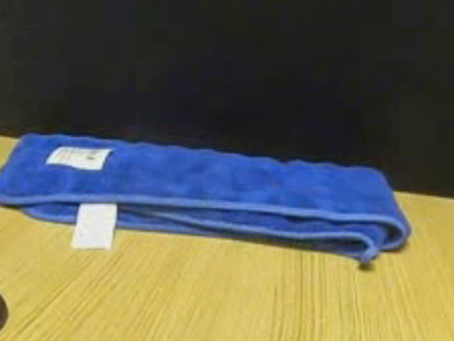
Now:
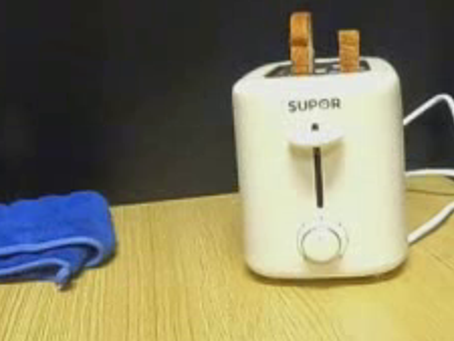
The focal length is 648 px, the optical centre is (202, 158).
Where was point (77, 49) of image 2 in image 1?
[408, 20]
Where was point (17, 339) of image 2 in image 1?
[329, 316]
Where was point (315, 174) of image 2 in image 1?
out of view
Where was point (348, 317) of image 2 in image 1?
out of view
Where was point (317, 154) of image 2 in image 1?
out of view
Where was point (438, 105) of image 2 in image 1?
out of view
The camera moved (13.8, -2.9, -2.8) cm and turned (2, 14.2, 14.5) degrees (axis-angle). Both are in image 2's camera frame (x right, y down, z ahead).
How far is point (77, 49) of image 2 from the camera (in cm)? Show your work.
In image 1: (408, 20)
Lens distortion: too large to triangulate
Estimated depth ≈ 66.2 cm
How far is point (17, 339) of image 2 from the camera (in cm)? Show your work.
In image 1: (329, 316)
Lens distortion: too large to triangulate
Estimated depth ≈ 41.7 cm
